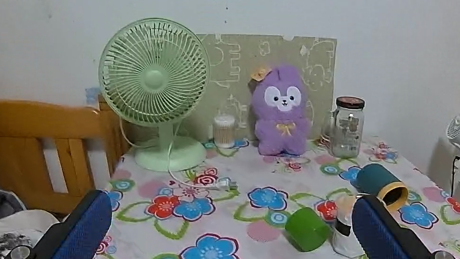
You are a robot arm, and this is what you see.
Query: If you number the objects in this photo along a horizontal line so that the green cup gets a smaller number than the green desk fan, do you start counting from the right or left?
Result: right
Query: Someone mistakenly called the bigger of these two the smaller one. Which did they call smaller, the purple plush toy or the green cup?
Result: the purple plush toy
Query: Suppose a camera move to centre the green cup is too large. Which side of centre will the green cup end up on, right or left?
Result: left
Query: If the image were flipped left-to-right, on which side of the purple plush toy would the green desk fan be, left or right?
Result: right
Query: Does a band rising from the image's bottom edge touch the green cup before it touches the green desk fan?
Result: yes
